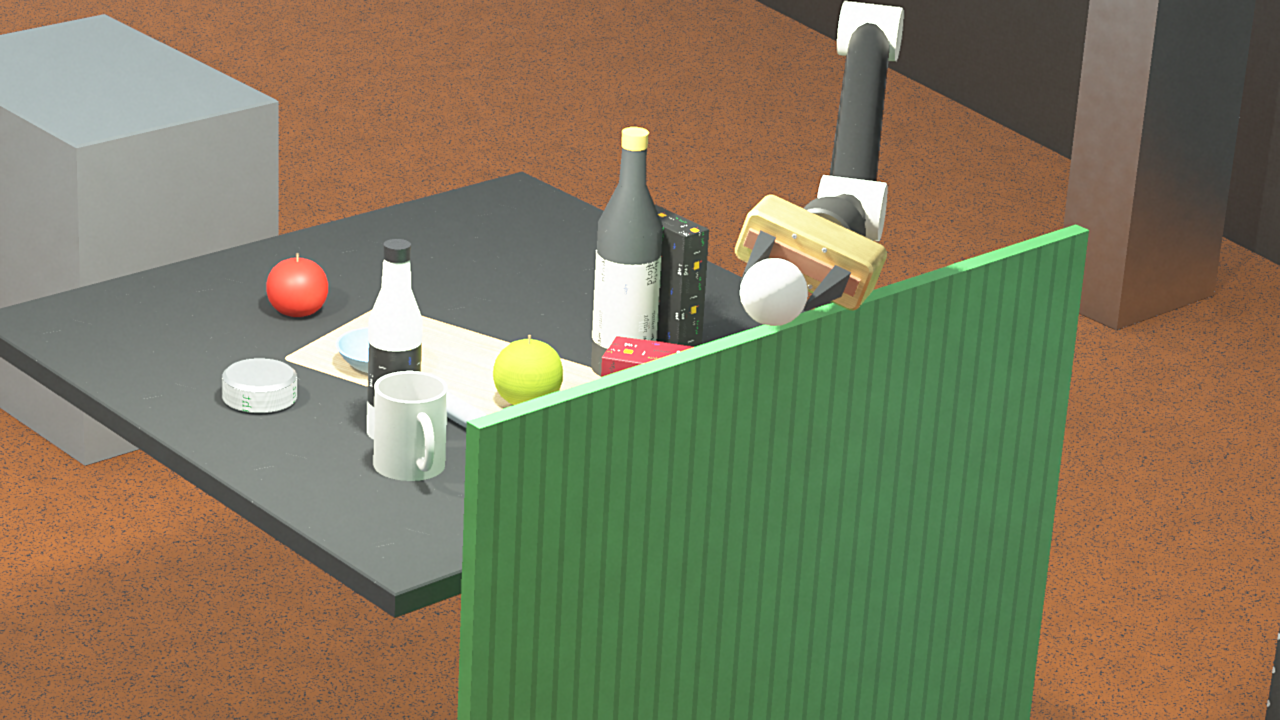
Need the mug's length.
0.12 metres
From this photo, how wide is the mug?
0.08 metres
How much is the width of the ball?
0.07 metres
